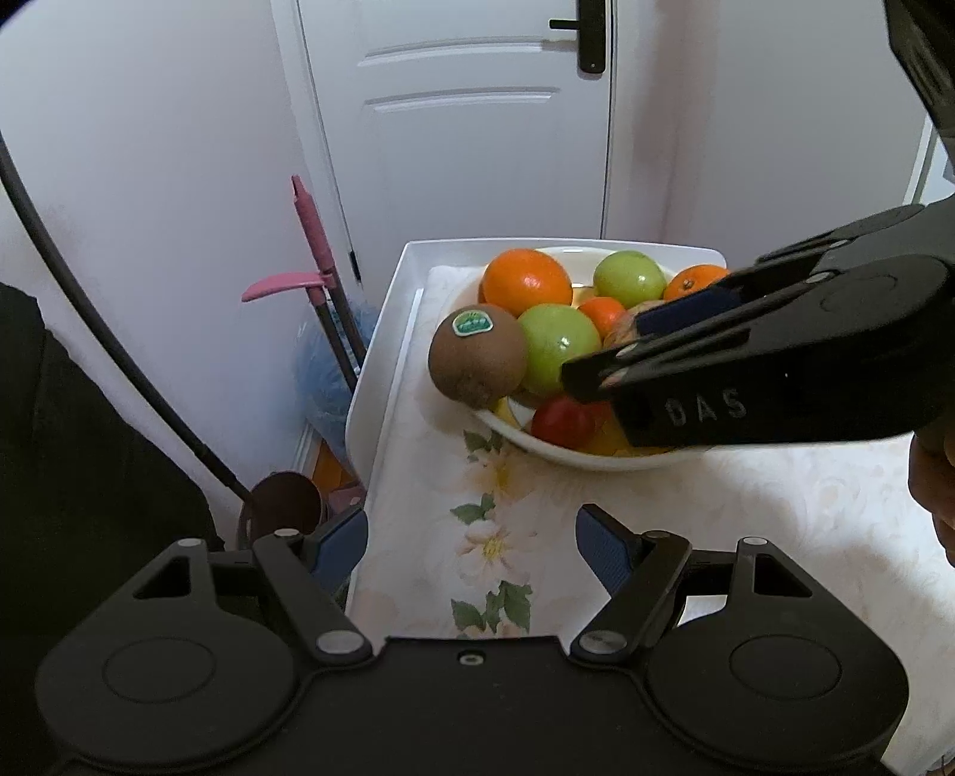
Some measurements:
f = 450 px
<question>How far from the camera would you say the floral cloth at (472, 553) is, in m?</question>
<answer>0.209 m</answer>
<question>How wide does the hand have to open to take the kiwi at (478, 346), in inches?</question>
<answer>1.9 in</answer>
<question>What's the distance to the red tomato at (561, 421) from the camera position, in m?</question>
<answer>0.217 m</answer>
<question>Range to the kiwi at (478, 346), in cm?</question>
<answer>20.3 cm</answer>
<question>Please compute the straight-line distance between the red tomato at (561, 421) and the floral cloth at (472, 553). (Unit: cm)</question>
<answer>7.8 cm</answer>
